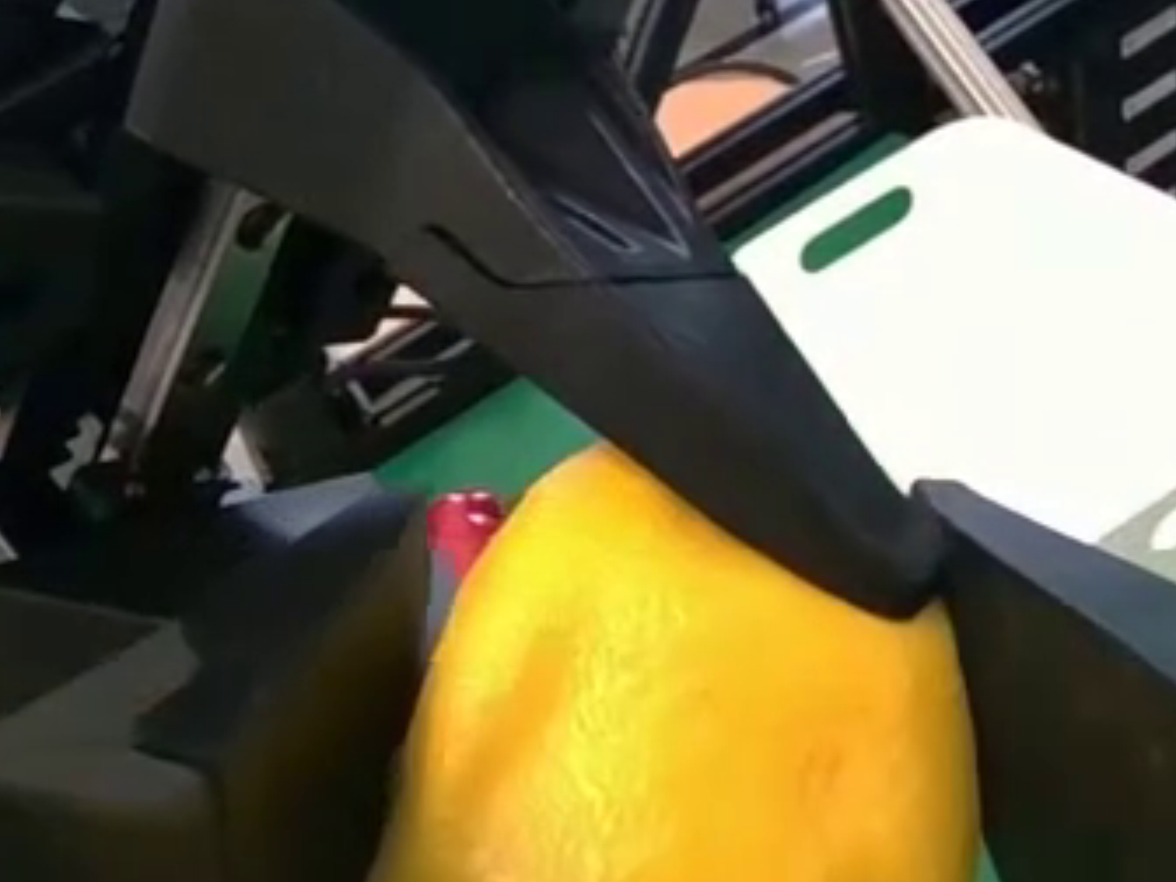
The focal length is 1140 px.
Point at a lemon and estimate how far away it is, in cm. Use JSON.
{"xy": [687, 799], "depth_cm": 7.8}
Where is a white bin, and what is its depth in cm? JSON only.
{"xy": [1083, 355], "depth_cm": 36.5}
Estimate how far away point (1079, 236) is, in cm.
40.4
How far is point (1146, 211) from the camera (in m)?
0.394
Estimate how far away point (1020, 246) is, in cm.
42.0
